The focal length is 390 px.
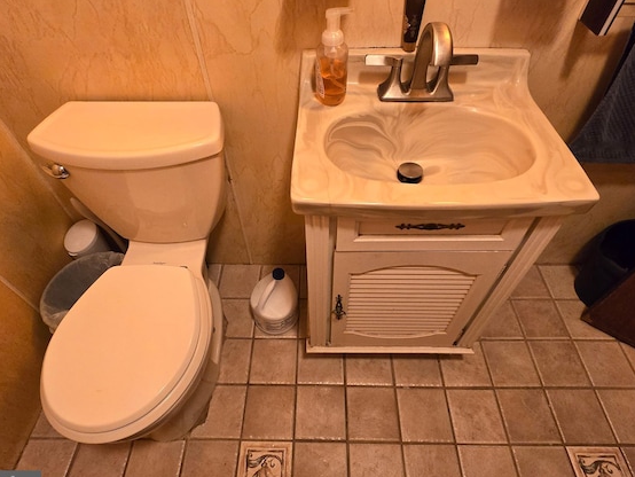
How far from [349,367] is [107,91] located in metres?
1.06

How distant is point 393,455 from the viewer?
113 centimetres

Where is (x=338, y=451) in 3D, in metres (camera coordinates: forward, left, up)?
(1.14, -0.06, -0.61)

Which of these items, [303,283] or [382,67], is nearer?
[382,67]

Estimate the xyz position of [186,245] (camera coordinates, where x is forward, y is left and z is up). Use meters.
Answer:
(1.12, 0.38, -0.02)

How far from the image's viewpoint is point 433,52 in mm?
675

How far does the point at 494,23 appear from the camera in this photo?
0.83m

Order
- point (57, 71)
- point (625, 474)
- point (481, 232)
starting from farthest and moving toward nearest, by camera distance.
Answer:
point (625, 474), point (57, 71), point (481, 232)

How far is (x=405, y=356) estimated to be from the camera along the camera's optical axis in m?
1.30

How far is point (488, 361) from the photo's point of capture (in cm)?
129

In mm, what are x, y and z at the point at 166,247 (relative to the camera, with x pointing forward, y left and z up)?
(1129, 434, -24)

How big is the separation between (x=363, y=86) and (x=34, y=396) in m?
1.30

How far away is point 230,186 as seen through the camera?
121 cm

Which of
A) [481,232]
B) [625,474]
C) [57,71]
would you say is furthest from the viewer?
[625,474]

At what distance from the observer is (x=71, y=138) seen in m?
0.87

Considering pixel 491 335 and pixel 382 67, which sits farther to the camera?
pixel 491 335

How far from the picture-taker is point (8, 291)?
1074 mm

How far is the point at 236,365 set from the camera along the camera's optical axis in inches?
51.1

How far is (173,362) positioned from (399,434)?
2.28 ft

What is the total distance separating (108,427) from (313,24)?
94 cm

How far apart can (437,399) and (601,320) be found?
63 centimetres

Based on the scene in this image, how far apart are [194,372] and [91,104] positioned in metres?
0.70

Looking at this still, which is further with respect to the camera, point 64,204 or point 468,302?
point 64,204
